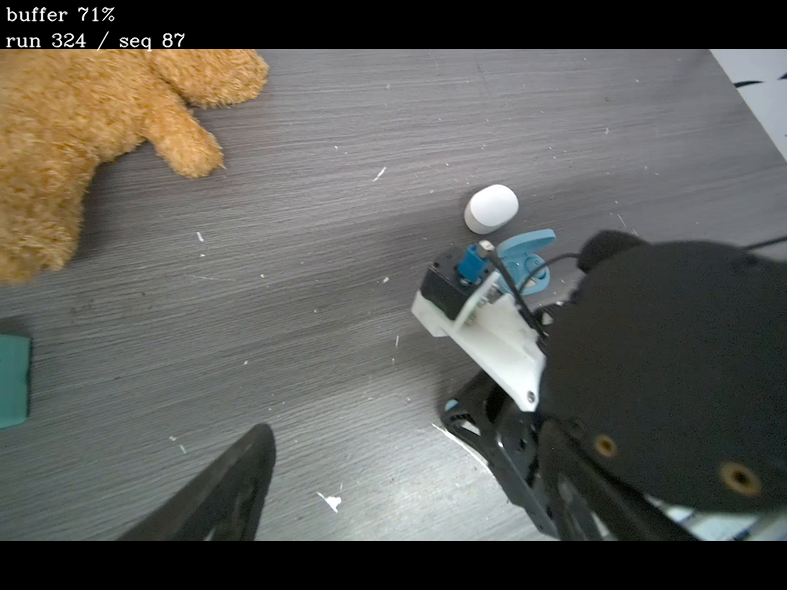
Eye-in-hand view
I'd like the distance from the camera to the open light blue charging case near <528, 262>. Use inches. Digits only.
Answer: 11.4
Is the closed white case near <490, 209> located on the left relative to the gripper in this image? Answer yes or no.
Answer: no
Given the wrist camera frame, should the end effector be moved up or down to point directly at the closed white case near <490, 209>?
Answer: up
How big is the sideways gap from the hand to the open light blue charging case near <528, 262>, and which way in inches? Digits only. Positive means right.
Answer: 5.3
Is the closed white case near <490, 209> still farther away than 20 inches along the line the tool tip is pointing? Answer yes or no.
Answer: no
